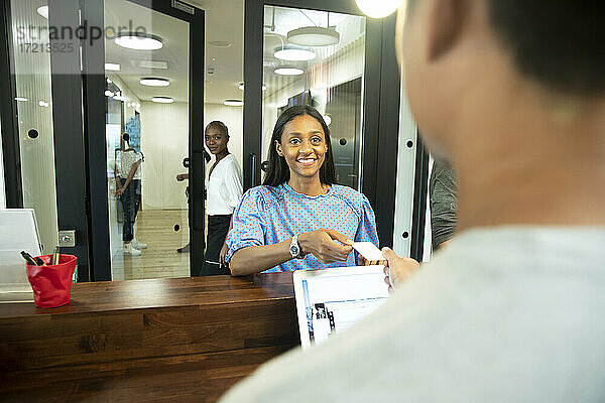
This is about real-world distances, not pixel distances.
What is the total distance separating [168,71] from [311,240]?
182cm

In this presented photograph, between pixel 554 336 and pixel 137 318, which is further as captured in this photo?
pixel 137 318

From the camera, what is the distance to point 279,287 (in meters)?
1.34

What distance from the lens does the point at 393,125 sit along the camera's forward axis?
2.90 meters

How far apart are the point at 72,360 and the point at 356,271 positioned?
73 centimetres

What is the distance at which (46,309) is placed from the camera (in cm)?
109

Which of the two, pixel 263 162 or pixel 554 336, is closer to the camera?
pixel 554 336

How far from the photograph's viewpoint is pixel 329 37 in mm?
2770

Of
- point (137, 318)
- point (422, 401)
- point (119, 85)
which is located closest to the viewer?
point (422, 401)

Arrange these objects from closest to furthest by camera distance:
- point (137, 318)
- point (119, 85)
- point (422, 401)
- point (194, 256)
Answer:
point (422, 401)
point (137, 318)
point (119, 85)
point (194, 256)

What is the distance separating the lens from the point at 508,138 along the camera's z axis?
256 mm

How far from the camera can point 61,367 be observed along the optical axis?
1.04m

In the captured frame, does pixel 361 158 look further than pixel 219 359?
Yes

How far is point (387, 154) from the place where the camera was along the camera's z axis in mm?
2920

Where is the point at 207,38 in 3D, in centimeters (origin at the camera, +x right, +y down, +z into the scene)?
(-96, -163, 437)

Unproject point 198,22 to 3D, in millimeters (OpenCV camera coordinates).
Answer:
(-695, -1192, 2902)

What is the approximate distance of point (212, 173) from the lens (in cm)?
312

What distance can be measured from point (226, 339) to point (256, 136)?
1690 millimetres

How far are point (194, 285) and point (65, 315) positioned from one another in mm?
358

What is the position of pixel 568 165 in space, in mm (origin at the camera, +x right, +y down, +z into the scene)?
(146, -20, 239)

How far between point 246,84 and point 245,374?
6.25 feet

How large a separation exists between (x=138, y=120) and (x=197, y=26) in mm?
734

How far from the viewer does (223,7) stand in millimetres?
3594
